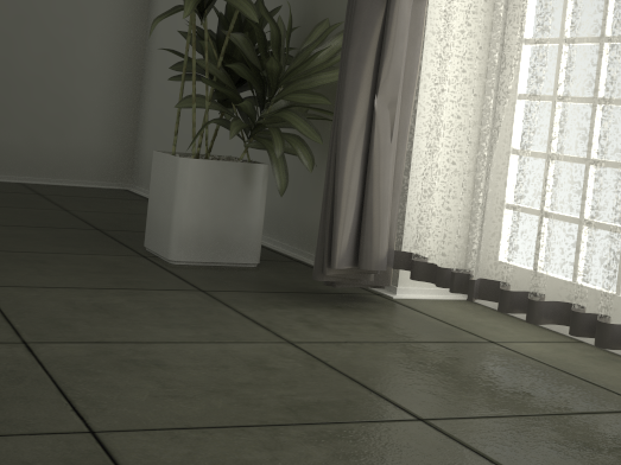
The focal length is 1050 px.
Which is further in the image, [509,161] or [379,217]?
[379,217]

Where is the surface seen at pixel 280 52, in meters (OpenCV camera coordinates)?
(-0.10, -0.59, 3.42)

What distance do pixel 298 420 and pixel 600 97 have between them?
112cm

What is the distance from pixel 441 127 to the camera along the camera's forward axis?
9.71ft

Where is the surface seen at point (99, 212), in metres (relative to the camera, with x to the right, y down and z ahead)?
(-0.94, -0.09, 4.67)

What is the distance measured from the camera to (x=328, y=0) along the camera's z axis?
3809 mm

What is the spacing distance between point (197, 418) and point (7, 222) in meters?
2.44

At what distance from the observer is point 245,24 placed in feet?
12.4

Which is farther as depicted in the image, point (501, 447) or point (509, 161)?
point (509, 161)

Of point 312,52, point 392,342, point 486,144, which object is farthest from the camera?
point 312,52

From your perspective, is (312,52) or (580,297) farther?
(312,52)

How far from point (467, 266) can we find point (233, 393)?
1.04m

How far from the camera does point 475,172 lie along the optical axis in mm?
2822

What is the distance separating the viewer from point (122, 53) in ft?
19.1

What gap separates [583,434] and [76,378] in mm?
955

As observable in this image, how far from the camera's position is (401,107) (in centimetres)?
305

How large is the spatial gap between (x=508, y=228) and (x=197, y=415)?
1.09 m

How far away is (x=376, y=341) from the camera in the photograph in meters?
2.62

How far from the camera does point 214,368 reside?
2.18m

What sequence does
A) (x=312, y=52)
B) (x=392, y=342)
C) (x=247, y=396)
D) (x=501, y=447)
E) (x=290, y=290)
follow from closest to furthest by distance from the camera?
(x=501, y=447)
(x=247, y=396)
(x=392, y=342)
(x=290, y=290)
(x=312, y=52)

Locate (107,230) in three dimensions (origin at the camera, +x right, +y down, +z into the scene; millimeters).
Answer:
(-796, -8, 4112)

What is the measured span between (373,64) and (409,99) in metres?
0.19

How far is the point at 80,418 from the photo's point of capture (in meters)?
1.77
